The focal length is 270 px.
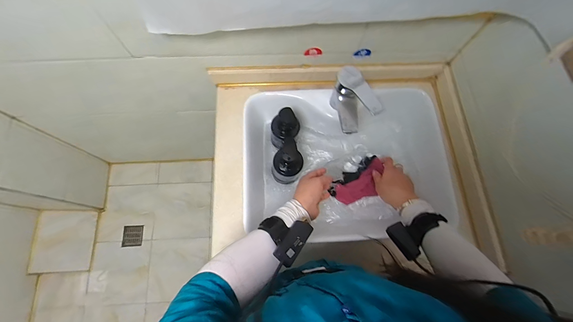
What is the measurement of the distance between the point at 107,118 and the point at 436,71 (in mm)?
1420

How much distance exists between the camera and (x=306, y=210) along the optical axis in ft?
1.639

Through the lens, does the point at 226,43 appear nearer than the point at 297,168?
No

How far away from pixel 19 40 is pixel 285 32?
2.263ft

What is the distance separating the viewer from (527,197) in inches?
21.89

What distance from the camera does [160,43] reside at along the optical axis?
2.207 feet

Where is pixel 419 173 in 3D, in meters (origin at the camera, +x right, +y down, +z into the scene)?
(0.339, 0.032, 0.689)

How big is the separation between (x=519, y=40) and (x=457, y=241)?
1.534 feet

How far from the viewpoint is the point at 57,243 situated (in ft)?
4.315

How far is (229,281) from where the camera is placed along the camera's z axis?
0.370 metres

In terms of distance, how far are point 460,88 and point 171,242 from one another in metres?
1.463

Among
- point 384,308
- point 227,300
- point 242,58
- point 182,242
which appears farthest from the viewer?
point 182,242

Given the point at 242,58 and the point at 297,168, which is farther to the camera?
the point at 242,58

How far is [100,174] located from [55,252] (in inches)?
16.25

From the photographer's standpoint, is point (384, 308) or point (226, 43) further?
point (226, 43)

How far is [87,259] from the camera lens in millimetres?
1341

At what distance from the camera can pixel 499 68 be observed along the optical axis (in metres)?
0.681

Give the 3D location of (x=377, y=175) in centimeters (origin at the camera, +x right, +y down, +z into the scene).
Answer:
(23.0, 3.6, 68.0)

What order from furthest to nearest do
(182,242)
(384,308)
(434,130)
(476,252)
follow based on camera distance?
(182,242)
(434,130)
(476,252)
(384,308)

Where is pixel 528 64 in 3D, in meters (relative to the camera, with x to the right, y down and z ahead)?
(0.528, -0.210, 0.589)

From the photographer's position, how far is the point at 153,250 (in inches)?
55.84

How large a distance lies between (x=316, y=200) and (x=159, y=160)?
4.166 feet

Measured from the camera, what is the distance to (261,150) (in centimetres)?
69.7
